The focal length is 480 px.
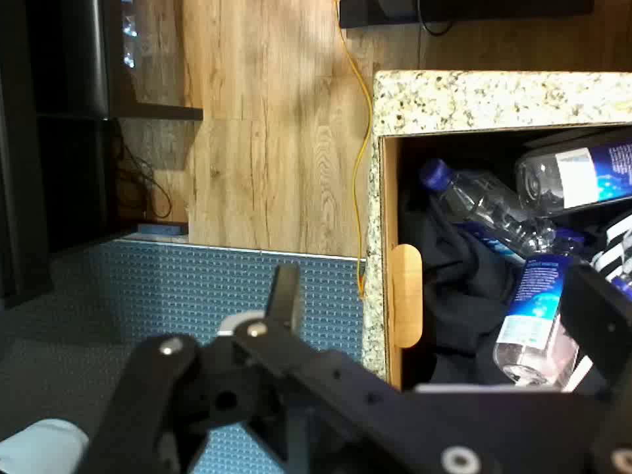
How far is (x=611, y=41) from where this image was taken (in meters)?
1.28

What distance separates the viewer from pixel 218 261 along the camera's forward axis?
1702mm

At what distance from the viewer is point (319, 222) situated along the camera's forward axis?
5.166ft

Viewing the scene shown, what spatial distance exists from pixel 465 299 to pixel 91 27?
1026 millimetres

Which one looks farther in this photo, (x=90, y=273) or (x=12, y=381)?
(x=12, y=381)

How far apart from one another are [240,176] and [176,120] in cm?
27.3

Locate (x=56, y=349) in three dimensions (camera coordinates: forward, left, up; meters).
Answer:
(1.950, 1.010, -0.439)

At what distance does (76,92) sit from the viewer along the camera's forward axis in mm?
1142

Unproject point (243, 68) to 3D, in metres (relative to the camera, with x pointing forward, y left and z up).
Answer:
(1.517, 0.222, 0.524)

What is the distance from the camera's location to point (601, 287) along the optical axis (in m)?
0.14

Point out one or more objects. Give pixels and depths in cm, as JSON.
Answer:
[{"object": "box wall", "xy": [389, 197], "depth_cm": 42.0}, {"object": "blue-capped bottle", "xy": [477, 197], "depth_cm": 49.2}]

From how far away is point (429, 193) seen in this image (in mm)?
510

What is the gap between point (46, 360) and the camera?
1973 millimetres

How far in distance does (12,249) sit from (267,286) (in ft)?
2.69

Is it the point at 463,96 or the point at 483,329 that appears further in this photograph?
the point at 483,329

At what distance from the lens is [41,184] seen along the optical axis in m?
1.06

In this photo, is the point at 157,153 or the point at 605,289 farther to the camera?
the point at 157,153

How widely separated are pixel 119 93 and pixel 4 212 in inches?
15.18
